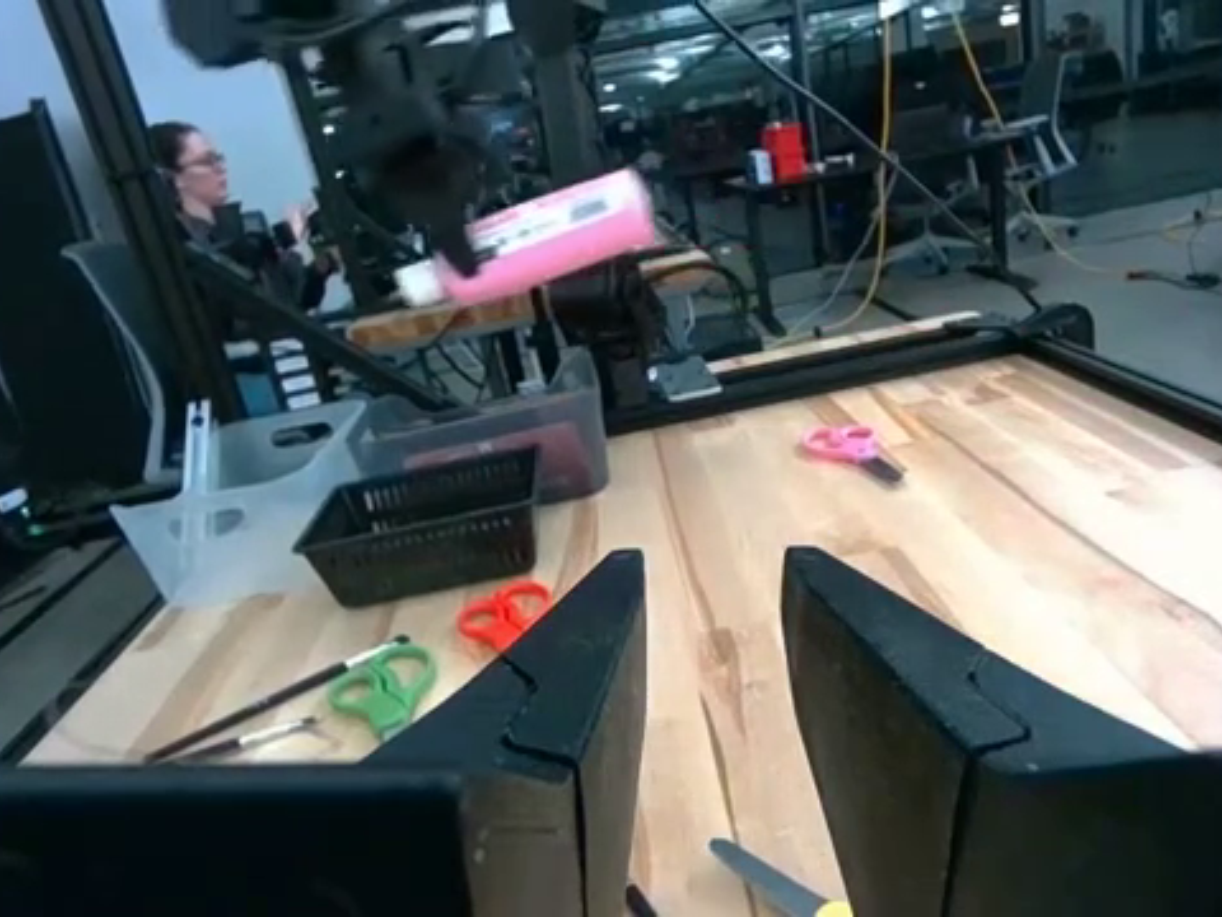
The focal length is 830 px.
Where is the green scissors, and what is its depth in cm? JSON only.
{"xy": [375, 696], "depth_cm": 42.6}
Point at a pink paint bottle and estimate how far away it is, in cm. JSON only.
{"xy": [566, 230], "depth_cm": 53.2}
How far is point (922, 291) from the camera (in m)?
4.00
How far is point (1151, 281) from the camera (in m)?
3.75
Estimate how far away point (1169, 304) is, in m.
3.39
